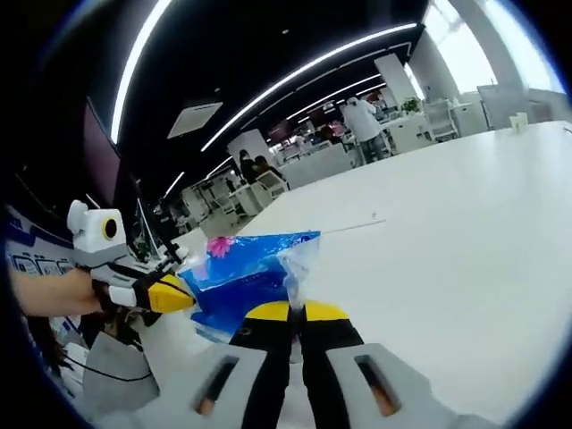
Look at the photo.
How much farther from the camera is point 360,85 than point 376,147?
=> 1.69 meters
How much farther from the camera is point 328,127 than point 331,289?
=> 2.52 meters
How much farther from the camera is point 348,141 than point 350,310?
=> 2.25 meters
